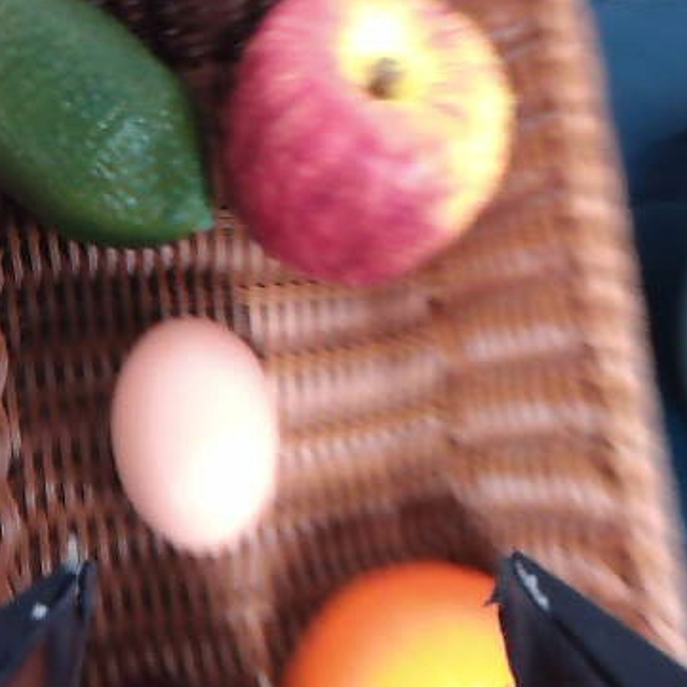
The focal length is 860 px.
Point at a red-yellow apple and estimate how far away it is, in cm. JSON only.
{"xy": [370, 105], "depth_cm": 19.5}
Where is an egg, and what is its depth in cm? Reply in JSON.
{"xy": [193, 406], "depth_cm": 21.2}
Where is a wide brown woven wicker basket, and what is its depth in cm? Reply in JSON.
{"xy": [467, 410], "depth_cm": 26.1}
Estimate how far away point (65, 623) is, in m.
0.111
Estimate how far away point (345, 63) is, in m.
0.197
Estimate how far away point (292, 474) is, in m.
0.256
